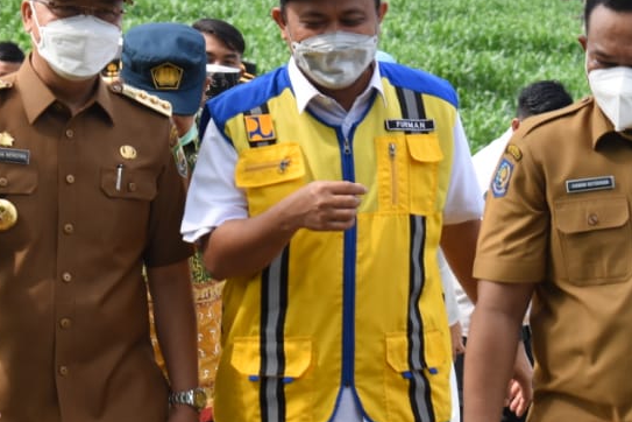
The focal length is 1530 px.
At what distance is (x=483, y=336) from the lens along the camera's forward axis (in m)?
3.63

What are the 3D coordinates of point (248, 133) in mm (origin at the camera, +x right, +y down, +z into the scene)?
(-172, -197, 3890)

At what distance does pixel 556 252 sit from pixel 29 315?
52.4 inches

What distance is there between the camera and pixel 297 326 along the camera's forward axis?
3815 mm

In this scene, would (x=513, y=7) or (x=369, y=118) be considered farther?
(x=513, y=7)

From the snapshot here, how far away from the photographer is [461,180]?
13.4 ft

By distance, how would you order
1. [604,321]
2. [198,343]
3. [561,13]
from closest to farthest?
[604,321] < [198,343] < [561,13]

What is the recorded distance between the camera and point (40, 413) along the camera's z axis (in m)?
3.88

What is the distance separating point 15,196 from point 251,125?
635mm

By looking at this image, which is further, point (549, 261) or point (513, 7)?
point (513, 7)

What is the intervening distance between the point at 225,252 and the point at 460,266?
83 centimetres

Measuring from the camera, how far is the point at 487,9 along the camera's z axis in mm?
47274

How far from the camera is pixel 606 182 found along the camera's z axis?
3563 mm

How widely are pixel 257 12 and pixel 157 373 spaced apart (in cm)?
3614

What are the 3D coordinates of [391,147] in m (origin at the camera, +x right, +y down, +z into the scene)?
(0.19, -0.16, 3.92)

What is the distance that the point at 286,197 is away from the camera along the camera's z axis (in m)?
3.62

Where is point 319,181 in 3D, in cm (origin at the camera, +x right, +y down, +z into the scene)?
(1, -7, 364)

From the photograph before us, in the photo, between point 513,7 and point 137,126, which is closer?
point 137,126

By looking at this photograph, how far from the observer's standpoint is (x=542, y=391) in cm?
366

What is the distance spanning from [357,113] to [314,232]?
1.17 feet

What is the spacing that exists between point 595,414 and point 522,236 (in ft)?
1.44

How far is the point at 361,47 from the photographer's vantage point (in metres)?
3.82

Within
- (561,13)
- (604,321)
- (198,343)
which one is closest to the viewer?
(604,321)
